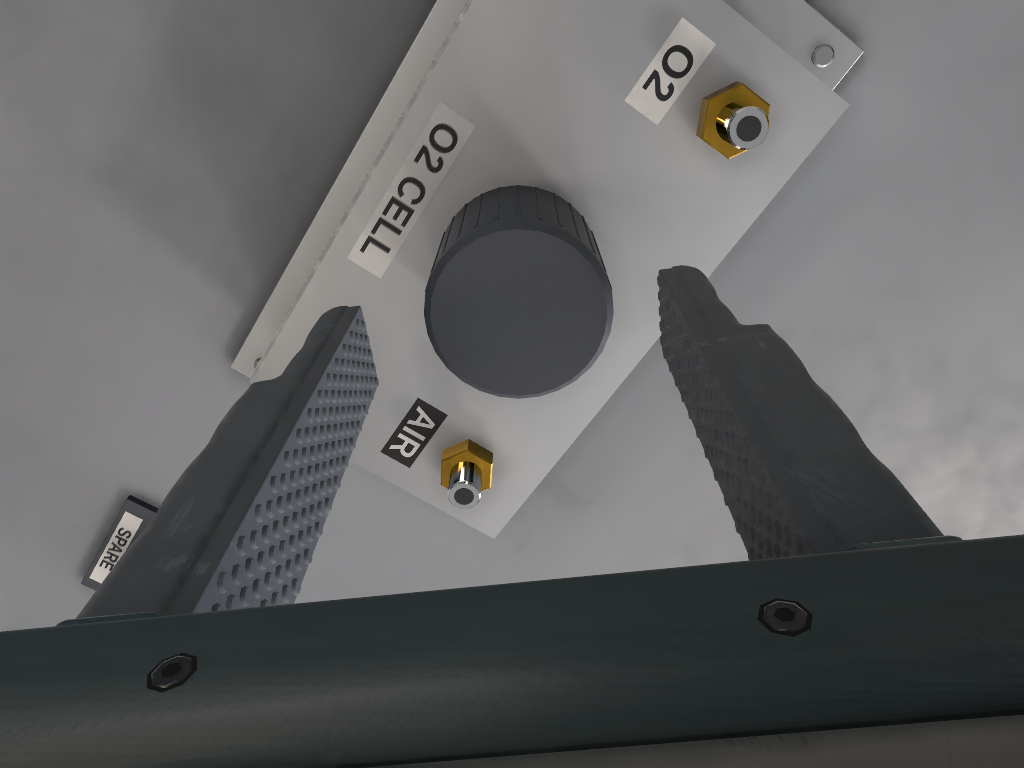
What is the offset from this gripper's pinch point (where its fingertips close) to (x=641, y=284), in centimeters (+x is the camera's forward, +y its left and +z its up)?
(5.4, -4.4, 1.9)

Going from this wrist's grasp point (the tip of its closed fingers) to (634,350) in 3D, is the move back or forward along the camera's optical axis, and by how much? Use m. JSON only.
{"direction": "forward", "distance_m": 0.065}

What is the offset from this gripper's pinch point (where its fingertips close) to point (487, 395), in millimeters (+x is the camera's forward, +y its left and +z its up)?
(73, 9, -19)

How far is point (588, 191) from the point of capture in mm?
248

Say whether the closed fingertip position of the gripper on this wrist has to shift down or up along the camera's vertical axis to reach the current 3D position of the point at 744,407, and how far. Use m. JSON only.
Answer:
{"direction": "down", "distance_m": 0.019}

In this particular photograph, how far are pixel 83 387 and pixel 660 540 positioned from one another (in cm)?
28.4

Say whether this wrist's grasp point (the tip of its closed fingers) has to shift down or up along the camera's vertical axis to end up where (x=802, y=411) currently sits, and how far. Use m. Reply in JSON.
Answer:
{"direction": "down", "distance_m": 0.020}

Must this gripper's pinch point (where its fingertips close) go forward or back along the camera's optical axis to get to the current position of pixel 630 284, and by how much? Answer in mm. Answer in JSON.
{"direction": "forward", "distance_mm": 54}

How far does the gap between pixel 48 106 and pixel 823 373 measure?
0.340 metres

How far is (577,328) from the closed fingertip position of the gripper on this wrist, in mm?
20

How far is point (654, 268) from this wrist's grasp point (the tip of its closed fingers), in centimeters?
7.4

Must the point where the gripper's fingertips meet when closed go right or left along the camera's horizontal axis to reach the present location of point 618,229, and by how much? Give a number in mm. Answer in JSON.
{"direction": "right", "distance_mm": 35}

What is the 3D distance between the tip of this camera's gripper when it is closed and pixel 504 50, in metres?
0.088

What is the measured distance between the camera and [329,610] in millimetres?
79

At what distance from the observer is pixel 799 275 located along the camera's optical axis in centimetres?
32.4

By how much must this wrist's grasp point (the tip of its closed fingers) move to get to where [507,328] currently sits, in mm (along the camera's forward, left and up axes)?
(9, 2, 1)

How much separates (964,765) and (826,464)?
2.31 inches

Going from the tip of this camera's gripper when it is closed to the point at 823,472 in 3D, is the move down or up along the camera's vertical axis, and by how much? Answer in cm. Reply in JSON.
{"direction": "down", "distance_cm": 2.8}

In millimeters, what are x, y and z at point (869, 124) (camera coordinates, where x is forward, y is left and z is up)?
(298, -139, 101)

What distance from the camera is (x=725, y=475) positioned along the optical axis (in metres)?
0.139
